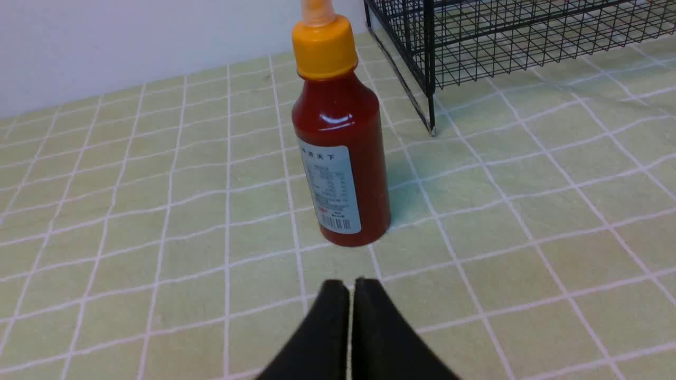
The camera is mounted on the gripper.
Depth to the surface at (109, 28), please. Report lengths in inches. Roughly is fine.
20 inches
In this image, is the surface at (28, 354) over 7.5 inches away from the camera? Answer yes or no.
Yes
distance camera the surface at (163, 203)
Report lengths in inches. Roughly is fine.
15 inches
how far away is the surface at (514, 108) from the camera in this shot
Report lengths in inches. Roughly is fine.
16 inches
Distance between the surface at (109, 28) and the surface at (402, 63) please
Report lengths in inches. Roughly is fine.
12 inches
